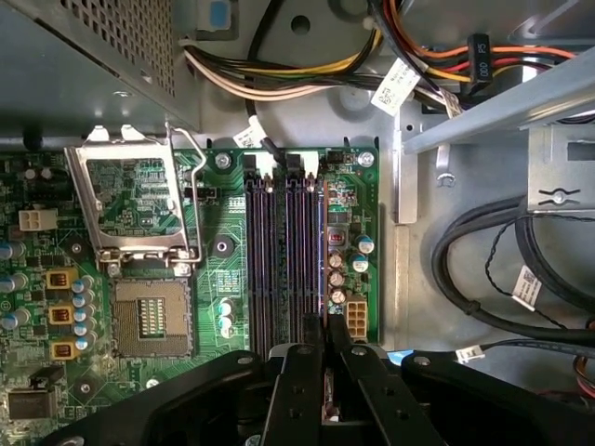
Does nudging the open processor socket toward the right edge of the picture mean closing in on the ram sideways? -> yes
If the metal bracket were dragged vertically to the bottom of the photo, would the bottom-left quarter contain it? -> no
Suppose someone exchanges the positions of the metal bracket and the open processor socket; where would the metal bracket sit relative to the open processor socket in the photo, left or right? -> left
